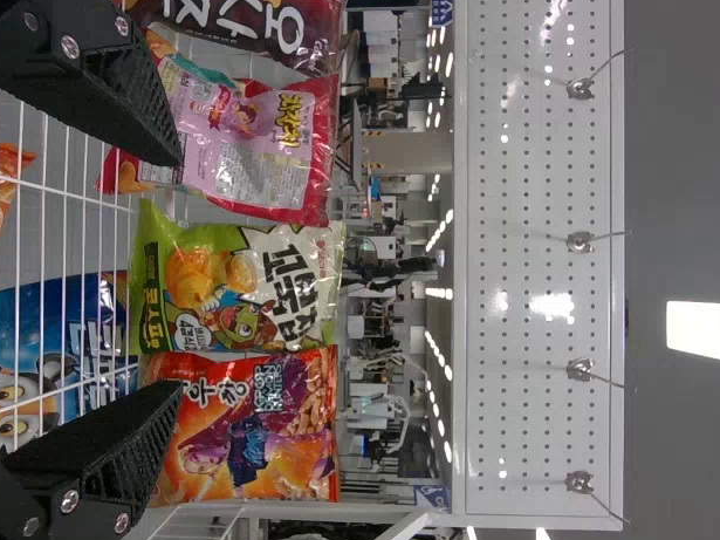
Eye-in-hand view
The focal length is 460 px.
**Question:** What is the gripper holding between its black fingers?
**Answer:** Nothing, the fingers are open

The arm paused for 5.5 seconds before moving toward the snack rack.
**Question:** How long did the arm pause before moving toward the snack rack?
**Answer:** 5.5 seconds

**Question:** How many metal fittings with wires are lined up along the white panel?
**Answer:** Four

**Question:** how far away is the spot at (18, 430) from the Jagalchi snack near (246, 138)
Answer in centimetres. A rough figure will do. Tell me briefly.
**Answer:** That's roughly 39 cm.

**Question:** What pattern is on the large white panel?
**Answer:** Rows of small dark dots

